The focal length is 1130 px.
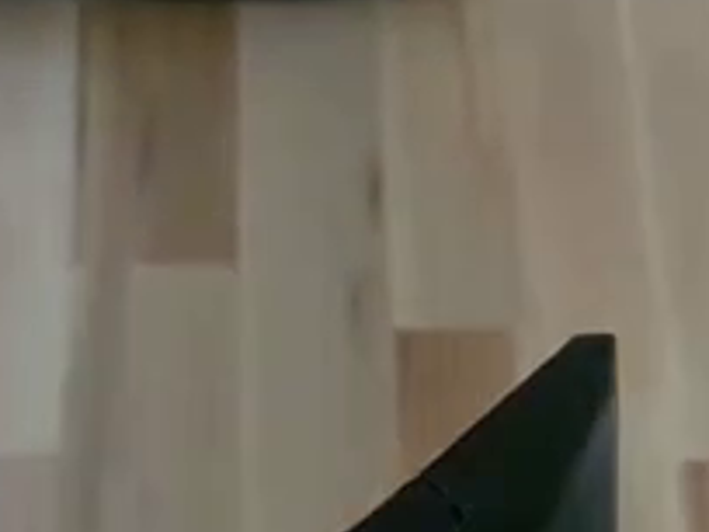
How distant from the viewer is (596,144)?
38.0 centimetres

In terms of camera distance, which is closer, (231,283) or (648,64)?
(231,283)

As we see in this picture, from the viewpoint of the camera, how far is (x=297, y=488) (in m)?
0.325

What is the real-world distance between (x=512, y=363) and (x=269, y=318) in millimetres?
74

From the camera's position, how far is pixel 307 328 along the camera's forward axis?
0.338 metres

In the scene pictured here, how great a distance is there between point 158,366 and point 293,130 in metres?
0.081

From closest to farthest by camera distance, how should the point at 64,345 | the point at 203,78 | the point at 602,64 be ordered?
the point at 64,345
the point at 203,78
the point at 602,64

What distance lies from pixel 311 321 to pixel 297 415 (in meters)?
0.027

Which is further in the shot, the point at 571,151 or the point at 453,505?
the point at 571,151

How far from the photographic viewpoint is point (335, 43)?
366 mm

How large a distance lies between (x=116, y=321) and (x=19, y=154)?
5.3 centimetres

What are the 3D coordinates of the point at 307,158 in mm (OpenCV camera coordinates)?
(-13, -33, 353)

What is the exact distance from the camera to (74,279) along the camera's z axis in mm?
327

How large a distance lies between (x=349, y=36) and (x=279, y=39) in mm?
22

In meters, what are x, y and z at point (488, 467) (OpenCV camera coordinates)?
(0.009, 0.013, 0.076)

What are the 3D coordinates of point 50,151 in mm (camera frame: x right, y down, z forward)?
(-80, -32, 336)

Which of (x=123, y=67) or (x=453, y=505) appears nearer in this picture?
(x=453, y=505)

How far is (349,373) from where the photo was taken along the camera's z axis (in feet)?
1.106

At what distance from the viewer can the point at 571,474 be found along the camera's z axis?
7.3 centimetres

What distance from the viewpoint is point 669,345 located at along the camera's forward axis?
1.199 feet

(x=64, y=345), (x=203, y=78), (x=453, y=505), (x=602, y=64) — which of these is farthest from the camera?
(x=602, y=64)

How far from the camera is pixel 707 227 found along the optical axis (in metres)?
0.382

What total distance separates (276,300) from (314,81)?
71 mm
